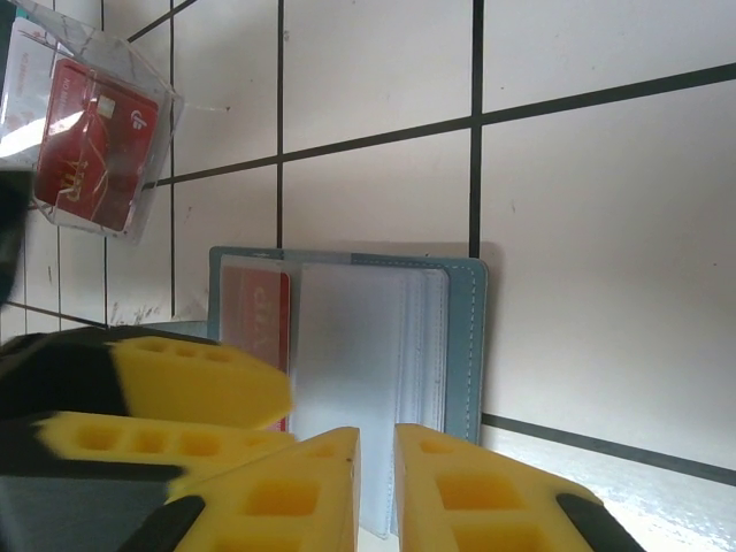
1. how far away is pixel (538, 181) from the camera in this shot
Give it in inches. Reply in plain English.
Pixel (538, 181) appears at a camera distance of 5.5 inches.
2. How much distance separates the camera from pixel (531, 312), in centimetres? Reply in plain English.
Pixel (531, 312) sits 14.2 centimetres from the camera.
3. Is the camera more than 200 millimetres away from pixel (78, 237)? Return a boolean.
true
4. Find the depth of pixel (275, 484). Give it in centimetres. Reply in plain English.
The z-distance from the camera to pixel (275, 484) is 7.1 centimetres.
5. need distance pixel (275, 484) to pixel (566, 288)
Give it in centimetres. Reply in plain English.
The straight-line distance between pixel (275, 484) and pixel (566, 288) is 10.2 centimetres.
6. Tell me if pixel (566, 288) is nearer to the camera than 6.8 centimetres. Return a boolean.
false
